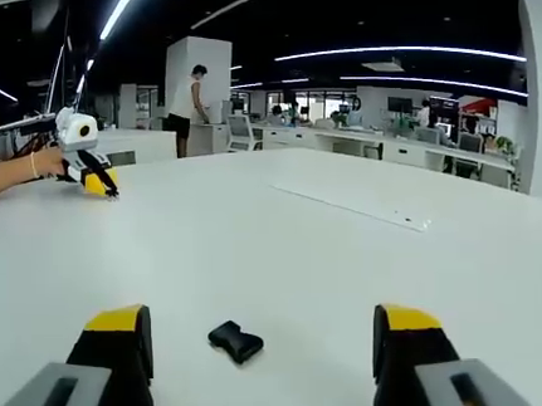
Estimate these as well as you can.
Seen from the camera, of point (63, 76) and point (474, 258) the further one is point (63, 76).
A straight line from point (387, 60) to point (474, 258) would be 549.5 cm long.
The direct distance between point (234, 269) and point (321, 233) works out to 13.0 cm.
Point (239, 282) sits 21.7 cm from the camera.
